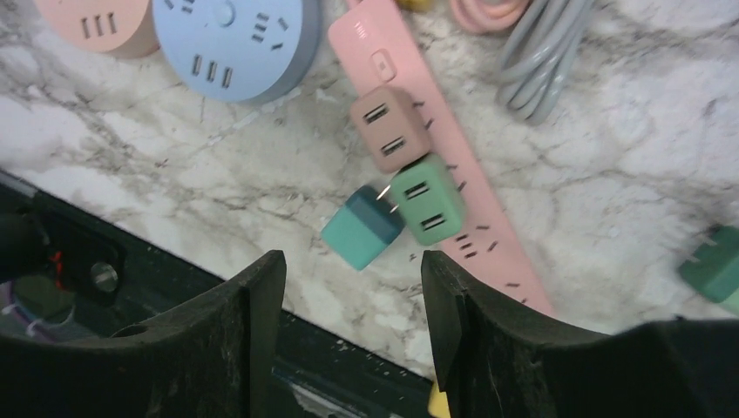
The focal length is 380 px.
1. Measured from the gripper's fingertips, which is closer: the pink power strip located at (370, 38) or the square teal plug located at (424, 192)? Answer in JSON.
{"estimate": "square teal plug"}
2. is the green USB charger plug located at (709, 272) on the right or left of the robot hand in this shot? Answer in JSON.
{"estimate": "right"}
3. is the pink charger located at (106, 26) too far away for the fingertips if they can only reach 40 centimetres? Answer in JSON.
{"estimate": false}
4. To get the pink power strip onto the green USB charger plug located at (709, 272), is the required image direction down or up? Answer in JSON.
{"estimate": "down"}
